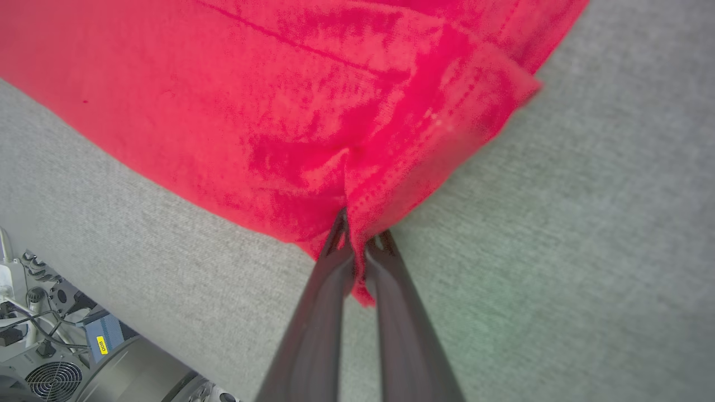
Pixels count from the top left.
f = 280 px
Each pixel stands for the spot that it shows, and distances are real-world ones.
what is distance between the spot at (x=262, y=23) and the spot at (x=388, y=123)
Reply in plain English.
approx 5.2 cm
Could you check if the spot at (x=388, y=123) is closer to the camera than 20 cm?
yes
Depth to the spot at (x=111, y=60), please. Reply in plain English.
The spot at (x=111, y=60) sits about 10.2 cm away.
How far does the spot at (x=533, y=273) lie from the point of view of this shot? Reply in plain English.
8.8 cm, roughly.
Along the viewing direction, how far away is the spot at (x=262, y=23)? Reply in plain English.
Estimated at 8.6 cm.
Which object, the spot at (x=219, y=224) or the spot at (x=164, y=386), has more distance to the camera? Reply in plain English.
I think the spot at (x=164, y=386).
